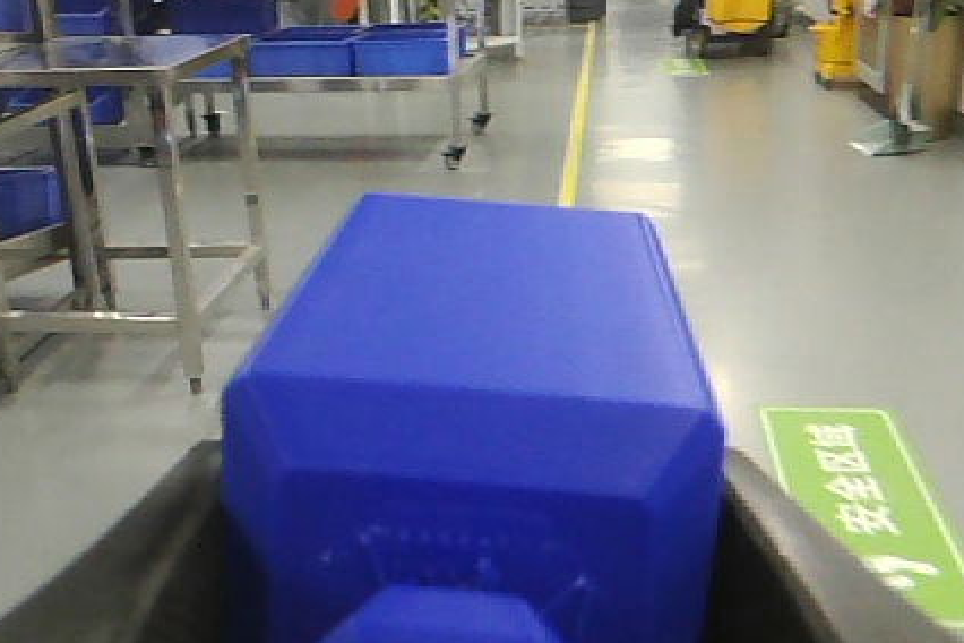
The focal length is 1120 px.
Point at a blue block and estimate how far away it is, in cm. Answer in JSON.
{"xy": [462, 399], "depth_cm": 9.7}
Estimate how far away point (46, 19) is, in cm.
307.6
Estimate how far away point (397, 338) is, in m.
0.107
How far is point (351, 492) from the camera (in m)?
0.093
